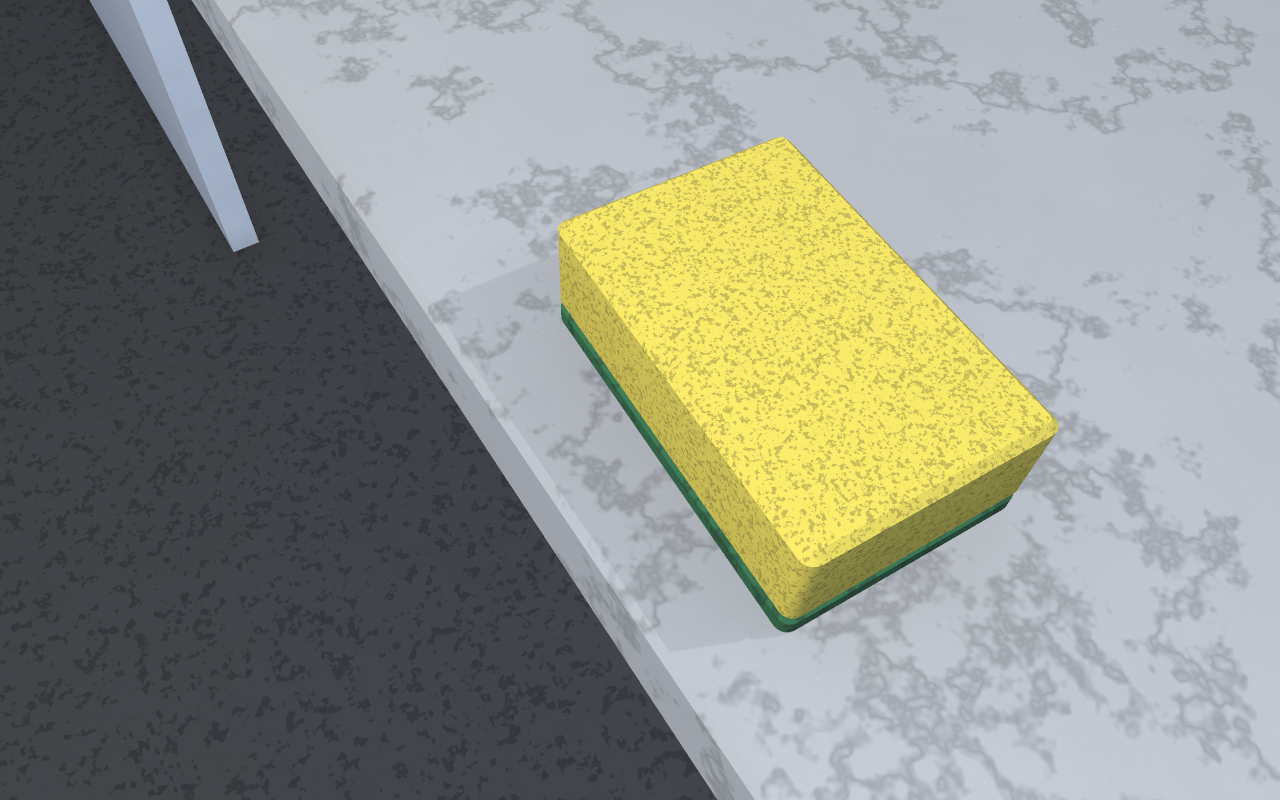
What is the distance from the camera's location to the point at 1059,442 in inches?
9.22

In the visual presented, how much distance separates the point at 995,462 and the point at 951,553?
0.032m

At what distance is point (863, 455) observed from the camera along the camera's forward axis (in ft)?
0.628

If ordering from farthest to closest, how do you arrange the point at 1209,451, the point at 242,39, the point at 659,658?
the point at 242,39
the point at 1209,451
the point at 659,658

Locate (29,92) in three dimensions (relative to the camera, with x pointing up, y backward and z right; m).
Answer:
(0.436, -1.470, -0.866)

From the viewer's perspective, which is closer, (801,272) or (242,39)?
(801,272)

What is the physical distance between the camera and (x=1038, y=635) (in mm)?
208

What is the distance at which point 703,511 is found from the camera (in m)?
0.215

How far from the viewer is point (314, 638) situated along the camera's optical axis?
103.4cm

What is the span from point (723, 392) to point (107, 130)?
4.895 ft

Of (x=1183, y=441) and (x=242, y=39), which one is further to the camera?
(x=242, y=39)

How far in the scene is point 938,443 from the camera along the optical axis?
0.193 m

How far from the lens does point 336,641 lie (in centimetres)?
103.3

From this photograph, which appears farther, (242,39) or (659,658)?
(242,39)

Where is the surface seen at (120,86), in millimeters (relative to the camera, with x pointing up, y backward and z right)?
(449, -1485, -744)

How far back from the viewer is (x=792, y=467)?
189mm

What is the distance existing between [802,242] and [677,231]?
2.7cm

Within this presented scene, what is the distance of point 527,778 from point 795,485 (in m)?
0.859

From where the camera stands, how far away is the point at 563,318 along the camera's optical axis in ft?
0.805

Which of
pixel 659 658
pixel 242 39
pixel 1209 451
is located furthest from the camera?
pixel 242 39

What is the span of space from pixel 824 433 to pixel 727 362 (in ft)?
0.078

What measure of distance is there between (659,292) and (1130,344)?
0.400 ft

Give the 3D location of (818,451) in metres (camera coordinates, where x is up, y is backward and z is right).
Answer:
(-0.010, -0.191, 0.033)
